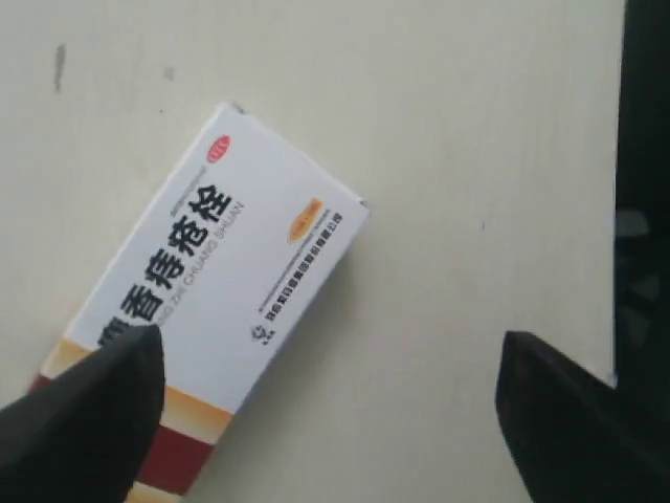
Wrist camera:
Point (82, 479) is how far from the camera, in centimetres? Around 8.2 centimeters.
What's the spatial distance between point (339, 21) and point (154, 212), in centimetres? Around 9.2 centimeters.
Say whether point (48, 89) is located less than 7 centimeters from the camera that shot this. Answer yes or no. No.
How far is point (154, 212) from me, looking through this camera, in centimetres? Around 14.6 centimeters.
